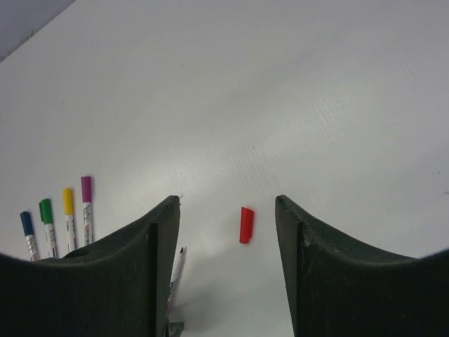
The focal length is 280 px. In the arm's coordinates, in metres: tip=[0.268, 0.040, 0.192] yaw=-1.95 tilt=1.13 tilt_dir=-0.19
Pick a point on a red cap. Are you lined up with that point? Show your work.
Red cap: at (245, 225)
Going straight down, the gripper lands at: (287, 214)
Offset right in the image ≈ -0.047 m
Offset up in the image ≈ -0.011 m
Image right, in the arm's axes = (cos(yaw), sin(yaw)) = (cos(-1.95), sin(-1.95)) = (-0.370, -0.929)
Image up, in the arm's axes = (-sin(yaw), cos(yaw)) = (0.929, -0.370)
Move = offset right × image right + offset up × image up = -0.047 × (-0.370, -0.929) + (-0.011) × (0.929, -0.370) = (0.007, 0.048) m
Target = tip + move = (0.268, 0.040) + (0.007, 0.048) = (0.275, 0.088) m
Length of the move = √(0.007² + 0.048²) = 0.049 m
Lined up (within 0.02 m)? 0.049 ≥ 0.02, so no
